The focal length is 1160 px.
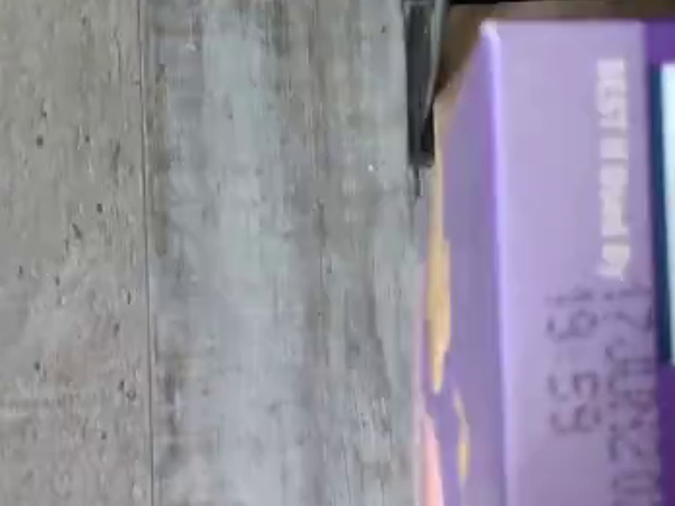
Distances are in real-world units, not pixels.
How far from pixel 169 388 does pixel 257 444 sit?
3.3 centimetres

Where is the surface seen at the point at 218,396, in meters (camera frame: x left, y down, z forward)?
(0.038, 0.045, 0.371)

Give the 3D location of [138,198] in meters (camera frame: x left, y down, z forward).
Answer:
(0.064, -0.017, 0.376)

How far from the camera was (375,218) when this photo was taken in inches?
14.72

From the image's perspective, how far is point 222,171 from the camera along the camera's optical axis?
0.376 meters

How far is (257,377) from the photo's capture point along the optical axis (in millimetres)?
371

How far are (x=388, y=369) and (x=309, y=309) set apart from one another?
1.24 inches

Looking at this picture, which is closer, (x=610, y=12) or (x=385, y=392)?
(x=610, y=12)

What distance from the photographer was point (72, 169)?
377 mm

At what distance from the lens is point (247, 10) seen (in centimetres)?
37.9

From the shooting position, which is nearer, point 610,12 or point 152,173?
point 610,12

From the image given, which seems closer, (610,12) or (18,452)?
(610,12)

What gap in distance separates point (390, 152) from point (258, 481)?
0.112 metres

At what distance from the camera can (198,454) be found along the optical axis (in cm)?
37.0

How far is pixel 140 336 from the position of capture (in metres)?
0.373

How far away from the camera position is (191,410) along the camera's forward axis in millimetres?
371

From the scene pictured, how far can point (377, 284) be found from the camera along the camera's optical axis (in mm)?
372

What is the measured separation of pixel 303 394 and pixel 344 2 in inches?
5.00

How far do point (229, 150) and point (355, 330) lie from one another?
0.071m

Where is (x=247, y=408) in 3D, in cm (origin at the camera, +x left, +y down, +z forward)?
(2.8, 4.9, 37.1)

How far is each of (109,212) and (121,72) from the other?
0.045 metres
